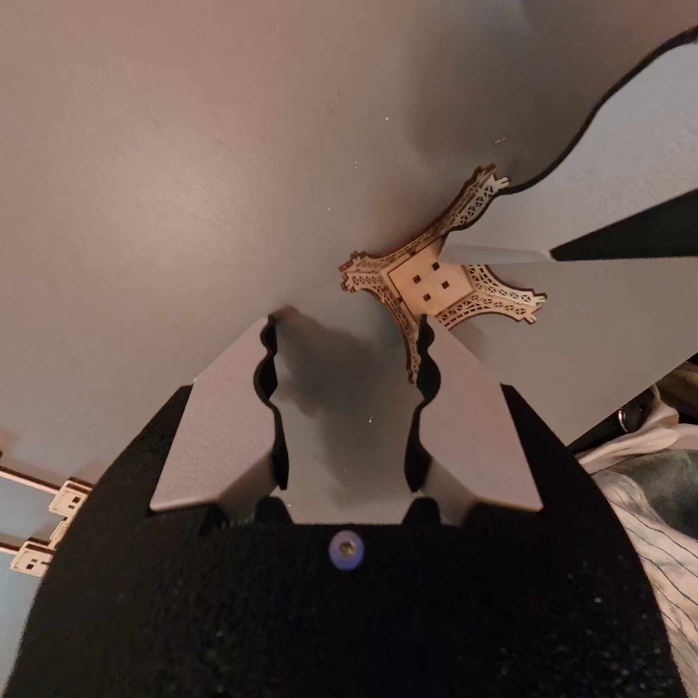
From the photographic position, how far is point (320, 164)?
0.419ft

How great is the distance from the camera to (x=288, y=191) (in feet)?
0.43

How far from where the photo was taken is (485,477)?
0.07m

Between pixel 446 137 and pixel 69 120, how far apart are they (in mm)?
150

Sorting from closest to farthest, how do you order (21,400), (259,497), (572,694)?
(572,694) → (259,497) → (21,400)

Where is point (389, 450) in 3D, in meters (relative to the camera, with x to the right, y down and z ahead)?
(0.027, 0.069, 0.199)

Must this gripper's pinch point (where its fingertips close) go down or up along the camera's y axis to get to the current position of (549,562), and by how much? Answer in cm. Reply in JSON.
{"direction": "down", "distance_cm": 5.2}

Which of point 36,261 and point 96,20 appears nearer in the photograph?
point 96,20

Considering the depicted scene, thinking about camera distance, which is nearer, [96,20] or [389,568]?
[389,568]

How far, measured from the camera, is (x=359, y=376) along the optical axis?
17.3 centimetres

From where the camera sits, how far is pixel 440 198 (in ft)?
0.46

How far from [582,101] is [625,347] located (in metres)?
0.14

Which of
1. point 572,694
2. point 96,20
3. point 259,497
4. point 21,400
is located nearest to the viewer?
point 572,694

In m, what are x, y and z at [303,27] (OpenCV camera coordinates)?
(-0.017, -0.120, 0.109)

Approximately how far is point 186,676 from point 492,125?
0.624 feet

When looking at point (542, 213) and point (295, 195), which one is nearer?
point (542, 213)

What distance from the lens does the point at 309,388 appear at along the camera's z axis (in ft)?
0.56

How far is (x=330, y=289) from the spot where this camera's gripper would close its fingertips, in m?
0.02

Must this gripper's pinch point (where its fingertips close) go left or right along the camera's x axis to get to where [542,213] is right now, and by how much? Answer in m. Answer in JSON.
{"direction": "right", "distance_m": 0.051}

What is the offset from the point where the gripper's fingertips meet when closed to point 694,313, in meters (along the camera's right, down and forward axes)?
(0.221, -0.008, 0.034)

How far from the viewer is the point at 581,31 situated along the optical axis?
0.12m

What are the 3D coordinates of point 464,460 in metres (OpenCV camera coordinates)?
(0.027, 0.026, 0.069)

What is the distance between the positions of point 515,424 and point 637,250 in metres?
0.05

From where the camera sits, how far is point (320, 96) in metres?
0.12

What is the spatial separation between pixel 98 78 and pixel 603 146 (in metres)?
0.16

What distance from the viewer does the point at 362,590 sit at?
1.78 inches

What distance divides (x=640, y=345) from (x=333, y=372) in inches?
7.95
